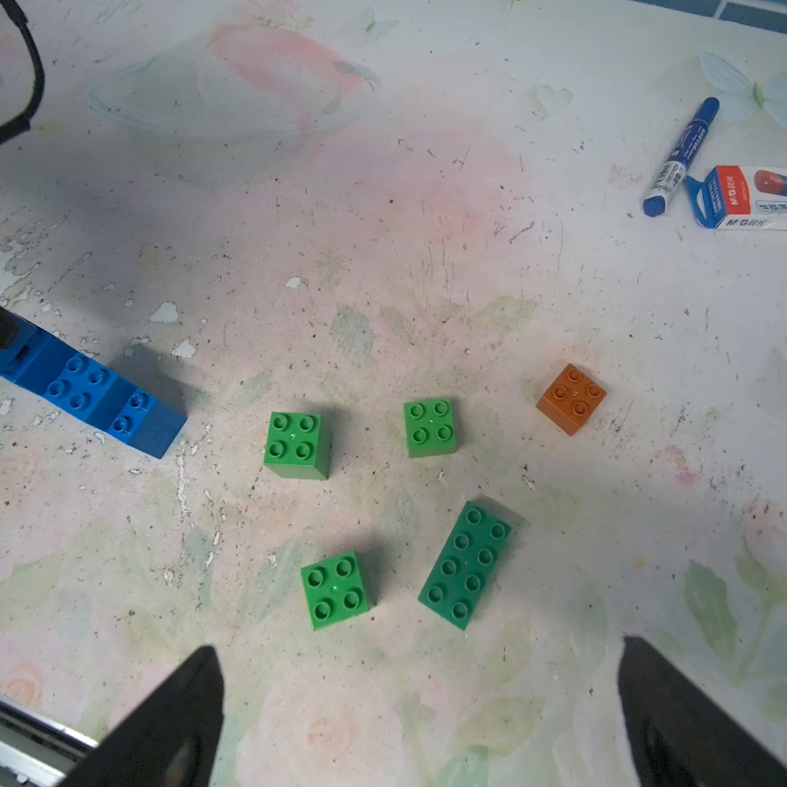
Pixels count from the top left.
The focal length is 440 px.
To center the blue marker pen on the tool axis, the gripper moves 21.2cm to the right and 9.6cm up.
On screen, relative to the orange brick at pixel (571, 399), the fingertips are lower.
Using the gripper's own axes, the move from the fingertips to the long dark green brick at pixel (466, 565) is 3.2cm to the right, 10.9cm down and 13.4cm forward.
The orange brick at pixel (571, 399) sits 23.1cm from the gripper's fingertips.
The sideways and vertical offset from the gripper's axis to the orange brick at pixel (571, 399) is 10.5cm to the right and 4.0cm down.
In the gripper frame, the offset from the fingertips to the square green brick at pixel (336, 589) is 4.1cm to the left, 10.5cm down and 11.2cm forward.
